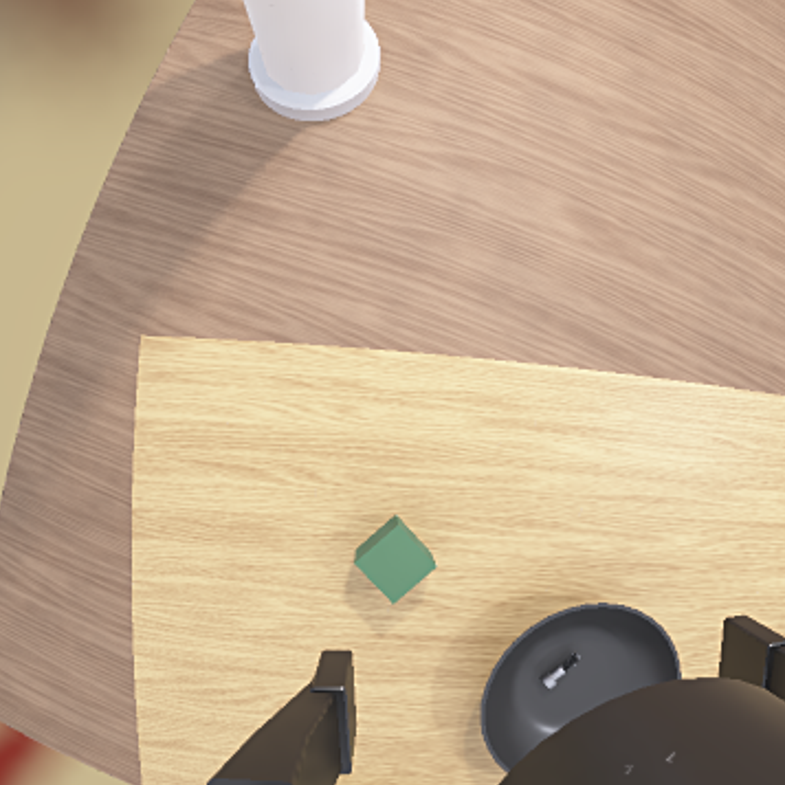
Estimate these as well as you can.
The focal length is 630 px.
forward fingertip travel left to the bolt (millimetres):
264
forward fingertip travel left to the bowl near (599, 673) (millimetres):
275
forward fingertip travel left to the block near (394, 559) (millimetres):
235
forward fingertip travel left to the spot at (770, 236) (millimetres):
274
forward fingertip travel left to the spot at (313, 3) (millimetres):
127
